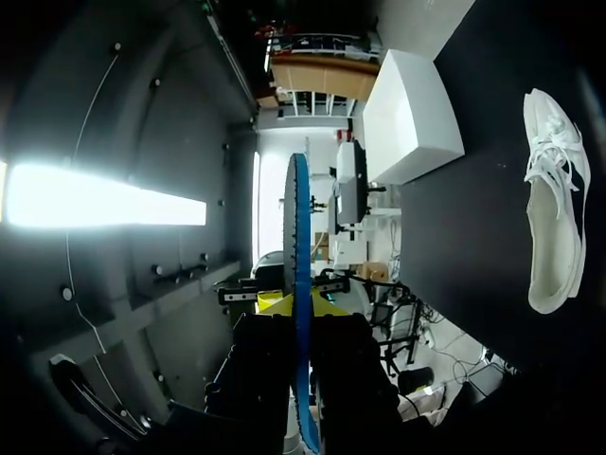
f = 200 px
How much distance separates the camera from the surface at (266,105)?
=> 4.388 m
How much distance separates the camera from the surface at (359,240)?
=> 3.725 m
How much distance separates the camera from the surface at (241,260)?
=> 4.677 m
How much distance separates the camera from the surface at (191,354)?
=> 2.765 m
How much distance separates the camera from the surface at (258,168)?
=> 4.735 m
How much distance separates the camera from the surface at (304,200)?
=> 0.091 m
